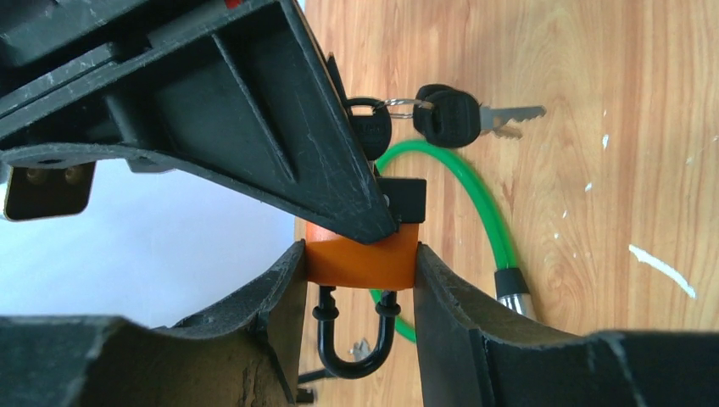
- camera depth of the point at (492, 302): 8.9 centimetres
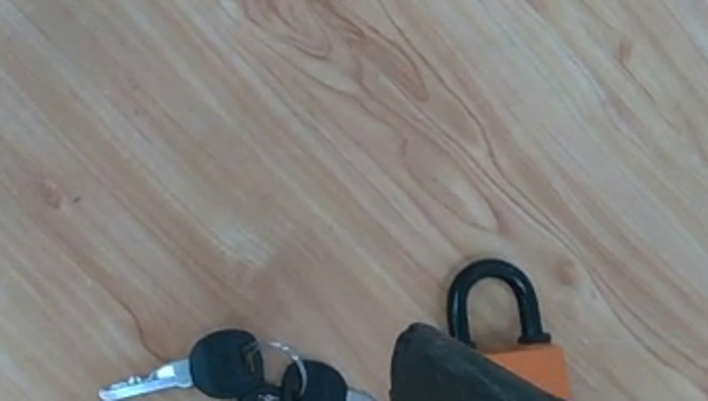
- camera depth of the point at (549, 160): 33.7 centimetres
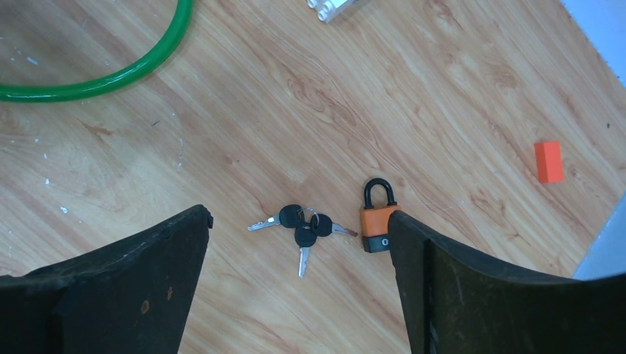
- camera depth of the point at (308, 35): 32.3 centimetres
